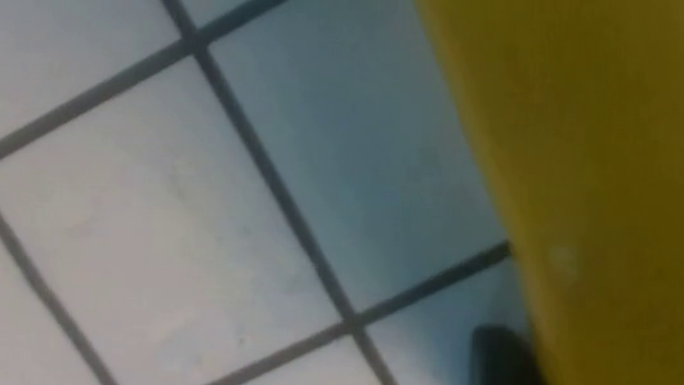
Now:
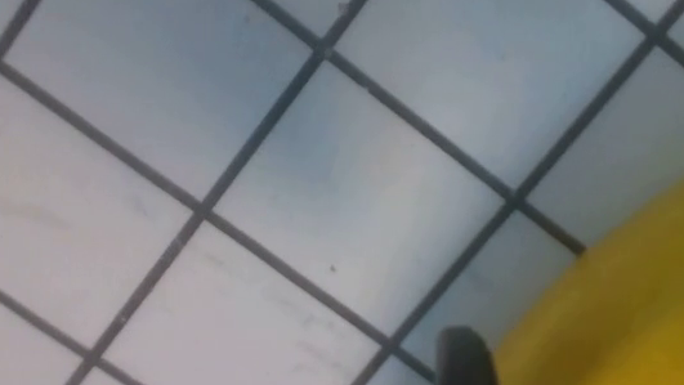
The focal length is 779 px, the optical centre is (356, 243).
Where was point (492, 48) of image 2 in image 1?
out of view
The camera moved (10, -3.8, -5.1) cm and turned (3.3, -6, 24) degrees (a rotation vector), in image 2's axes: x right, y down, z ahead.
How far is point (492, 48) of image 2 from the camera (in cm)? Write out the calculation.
Same point in image 1: out of view, so can't triangulate
Depth by eye ≈ 16.1 cm
